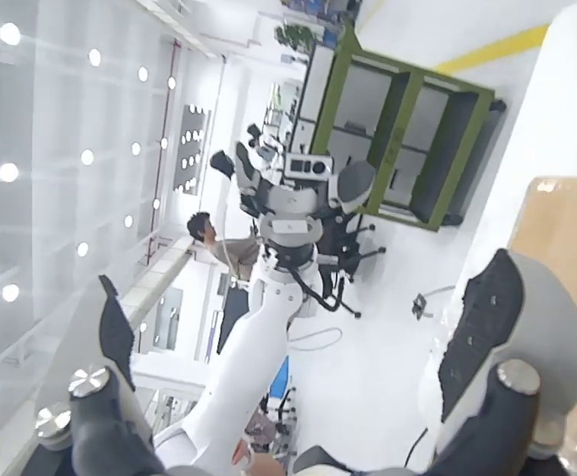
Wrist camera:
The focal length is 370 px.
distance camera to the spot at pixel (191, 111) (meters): 6.55
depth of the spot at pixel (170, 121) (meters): 6.60
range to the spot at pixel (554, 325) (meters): 0.07
